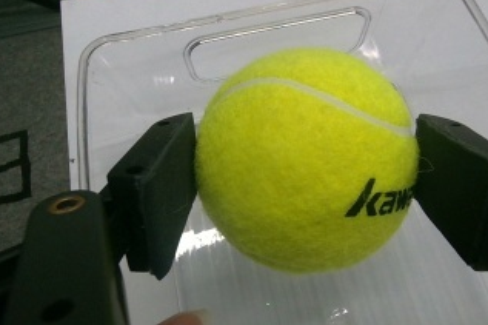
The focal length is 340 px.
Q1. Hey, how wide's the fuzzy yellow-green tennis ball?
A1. 5.4 centimetres

